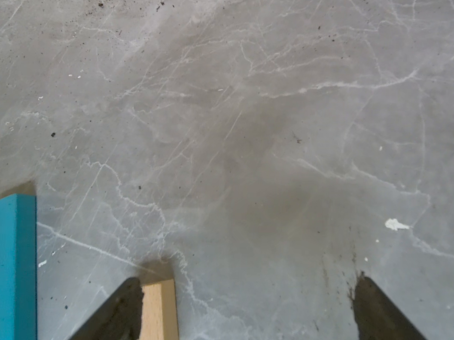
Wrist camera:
(1) In order to align with the blue block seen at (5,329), should the arm translate left or right? Tell me briefly.
Solution: Left, as far as I can tell.
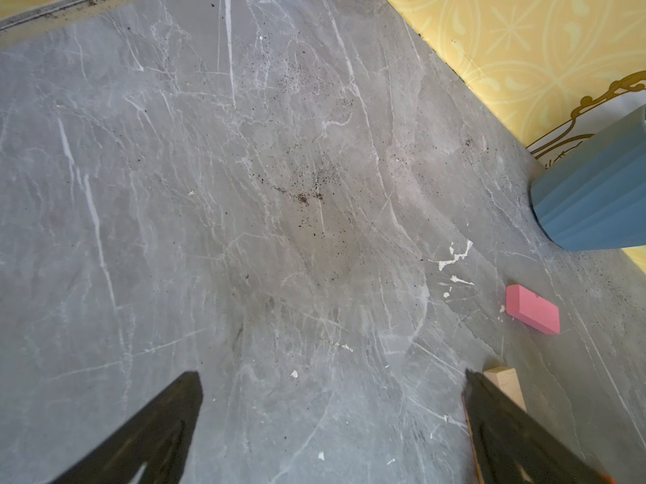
(2) In order to align with the pink block, should the arm translate left or right? Tell me briefly.
Solution: Right, as far as I can tell.
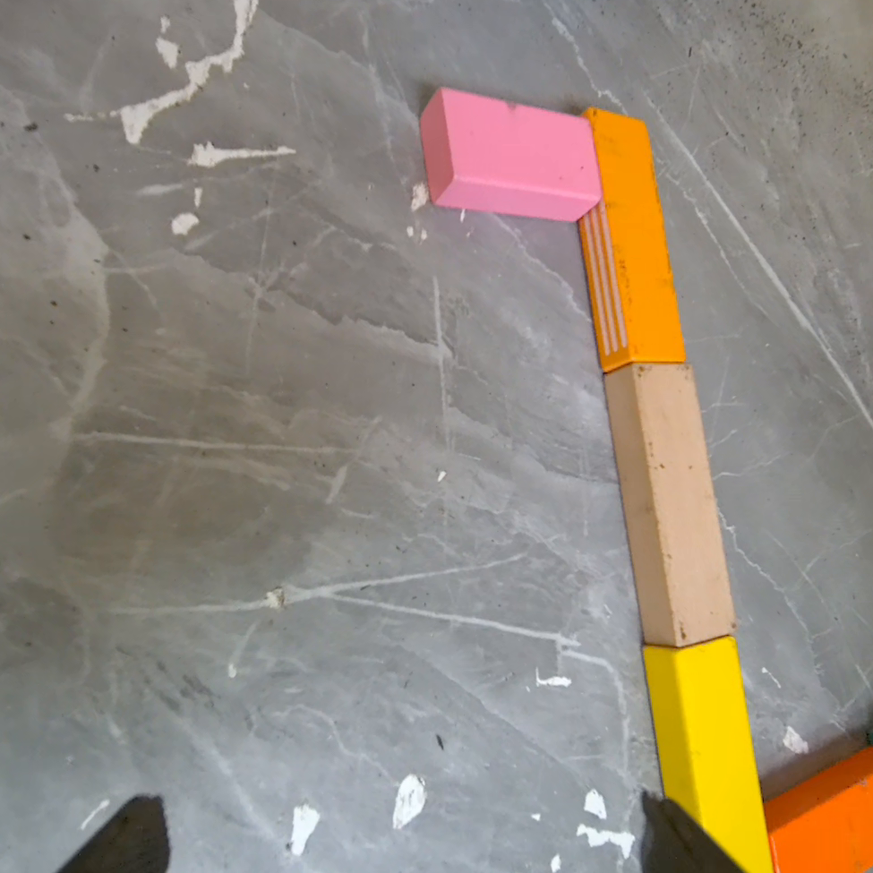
(3) In order to align with the pink wooden block seen at (509,157), should the arm translate left or right? Tell me briefly.
Solution: Right, as far as I can tell.
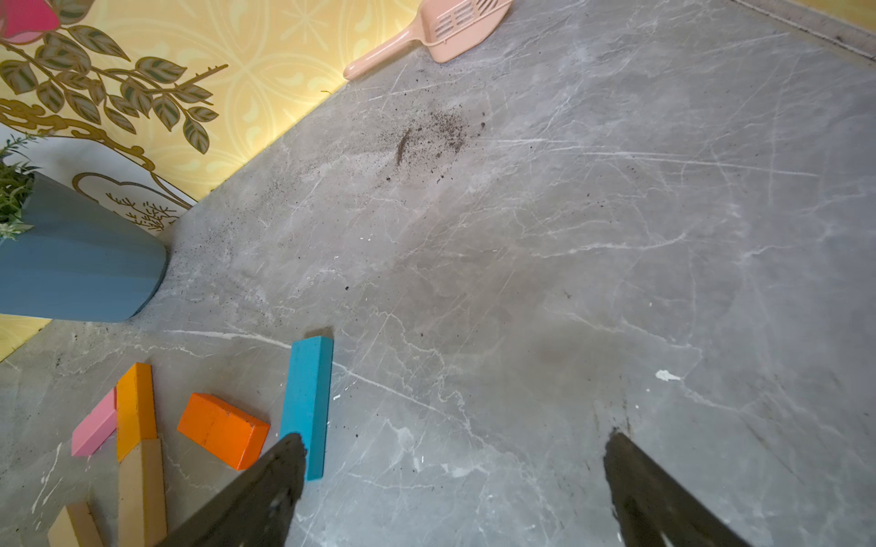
(4) In order to align with the tan block seen at (141,468), should the arm translate left or right? Tell me briefly.
Solution: Left, as far as I can tell.
